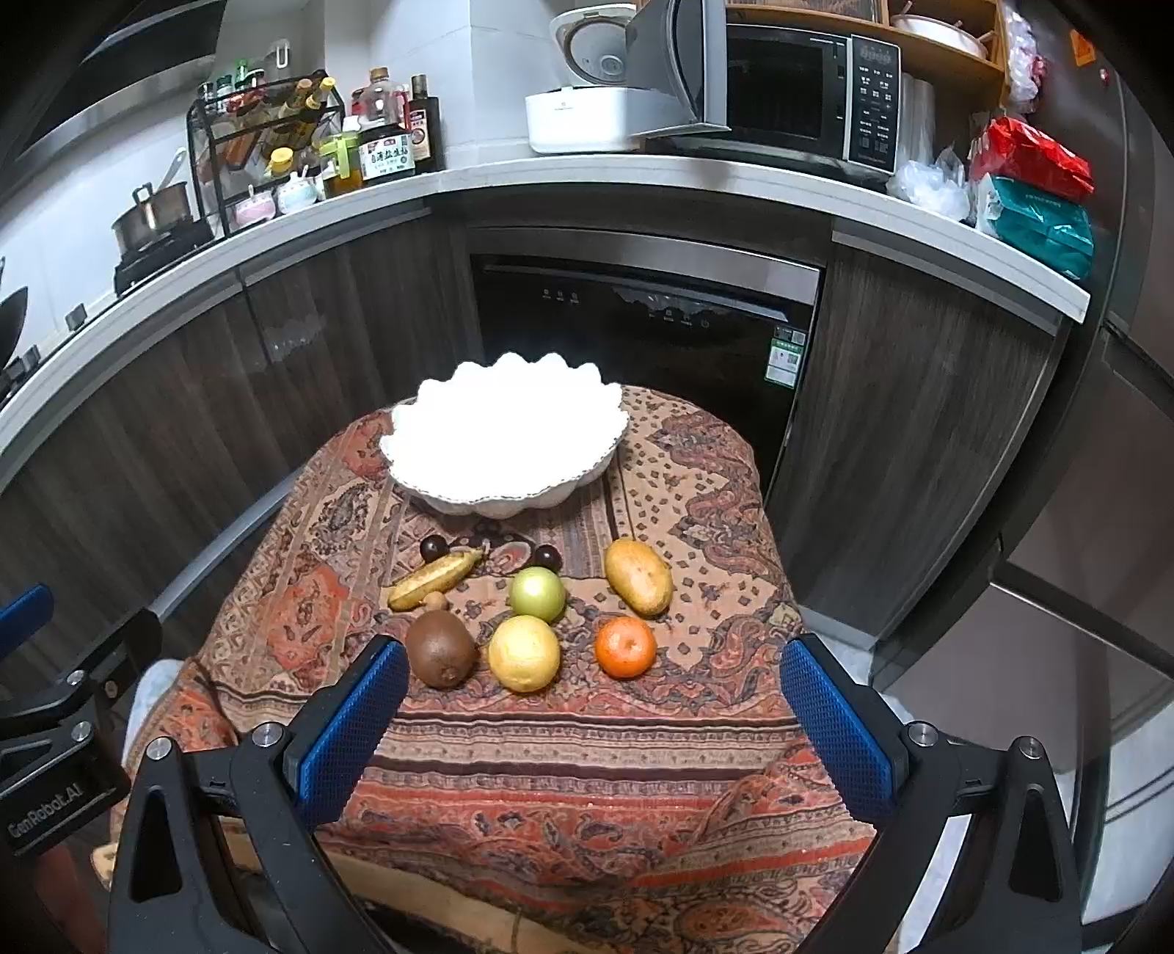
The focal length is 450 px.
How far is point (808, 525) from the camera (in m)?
0.703
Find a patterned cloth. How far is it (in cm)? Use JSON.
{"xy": [666, 809], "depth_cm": 26.4}
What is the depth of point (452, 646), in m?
0.321
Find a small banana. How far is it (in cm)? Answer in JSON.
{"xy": [442, 574], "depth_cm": 39.9}
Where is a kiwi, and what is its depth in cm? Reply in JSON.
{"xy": [442, 650], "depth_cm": 31.7}
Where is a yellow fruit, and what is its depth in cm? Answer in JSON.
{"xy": [523, 654], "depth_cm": 31.2}
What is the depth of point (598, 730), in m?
0.312
